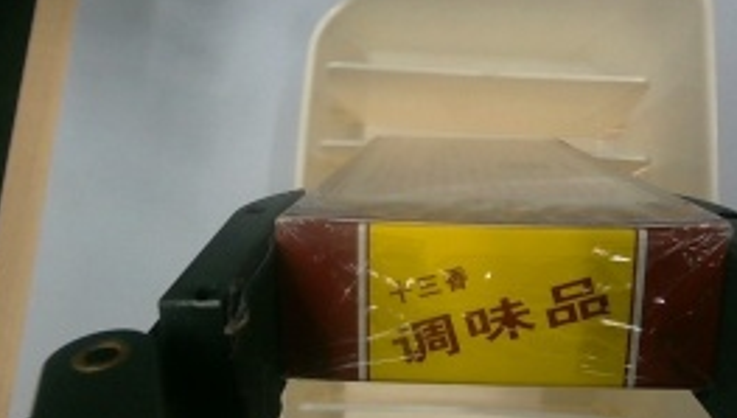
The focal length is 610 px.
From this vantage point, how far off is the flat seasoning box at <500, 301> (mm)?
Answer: Estimated at 79 millimetres.
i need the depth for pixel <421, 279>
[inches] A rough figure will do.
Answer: The camera is 3 inches from pixel <421, 279>.
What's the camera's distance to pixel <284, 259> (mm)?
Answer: 83 millimetres.
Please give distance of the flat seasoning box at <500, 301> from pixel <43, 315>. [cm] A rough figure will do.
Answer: Roughly 27 centimetres in a straight line.
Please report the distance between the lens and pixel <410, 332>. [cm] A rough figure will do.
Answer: It's roughly 8 centimetres from the lens.
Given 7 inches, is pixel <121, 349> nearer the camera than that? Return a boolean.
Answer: true
